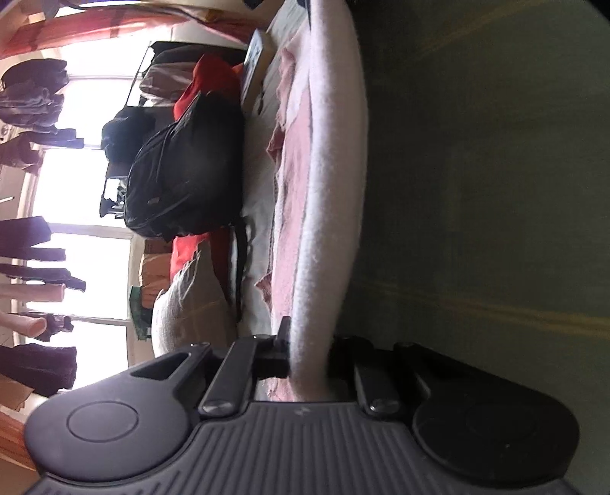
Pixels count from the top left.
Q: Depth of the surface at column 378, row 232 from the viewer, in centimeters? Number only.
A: 16.3
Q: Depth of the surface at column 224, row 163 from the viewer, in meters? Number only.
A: 0.583
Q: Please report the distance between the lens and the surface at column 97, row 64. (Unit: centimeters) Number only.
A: 180.8
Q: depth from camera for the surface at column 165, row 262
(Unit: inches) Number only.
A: 65.1
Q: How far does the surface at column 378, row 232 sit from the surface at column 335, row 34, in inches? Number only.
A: 4.4
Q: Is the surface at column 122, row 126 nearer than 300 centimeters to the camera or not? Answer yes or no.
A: yes
